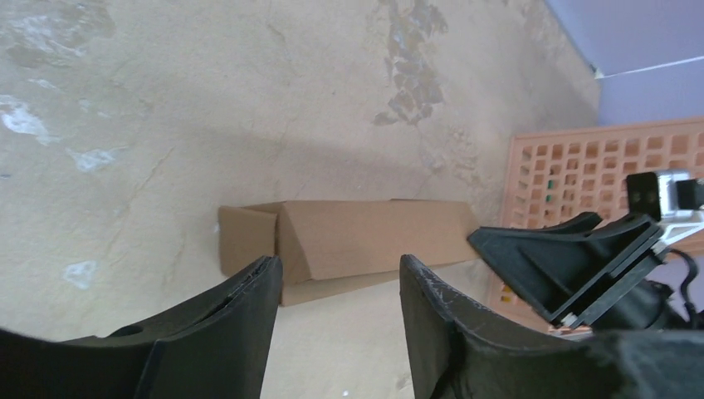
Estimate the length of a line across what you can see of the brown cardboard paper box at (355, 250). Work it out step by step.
Physical size: about 18.9 cm
Endpoints: (220, 254), (471, 248)
Apparent size = sqrt((471 - 220)^2 + (254 - 248)^2) = 251 px
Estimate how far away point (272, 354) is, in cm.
29.8
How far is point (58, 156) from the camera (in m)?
0.206
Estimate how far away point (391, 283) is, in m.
0.383
